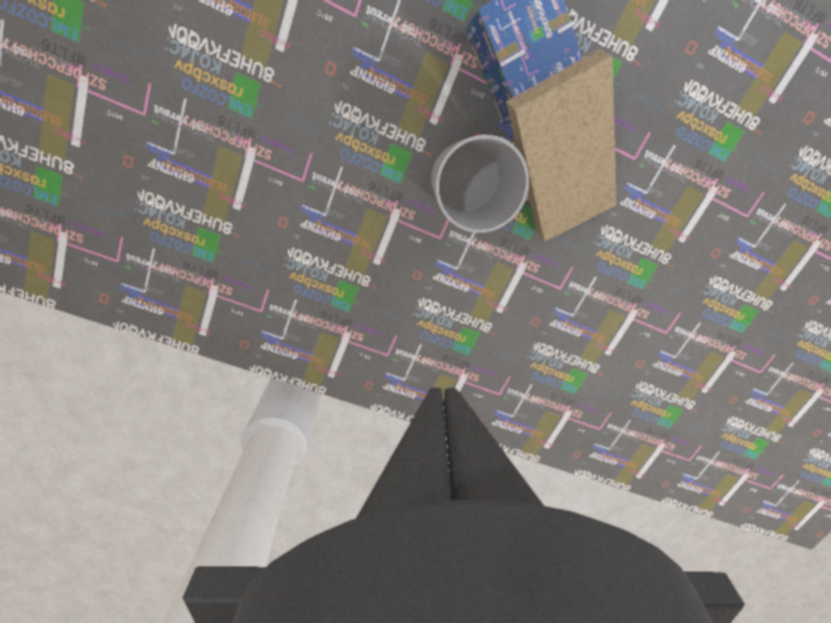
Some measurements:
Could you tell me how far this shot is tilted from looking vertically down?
Approx. 22°.
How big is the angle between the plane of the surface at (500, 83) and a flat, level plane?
Approx. 89°.
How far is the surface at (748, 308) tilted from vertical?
Approx. 90°.
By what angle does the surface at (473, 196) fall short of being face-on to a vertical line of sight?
Approx. 0°.
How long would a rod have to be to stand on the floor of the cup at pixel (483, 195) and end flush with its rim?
Approx. 91 mm.
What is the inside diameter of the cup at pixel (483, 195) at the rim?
Approx. 83 mm.
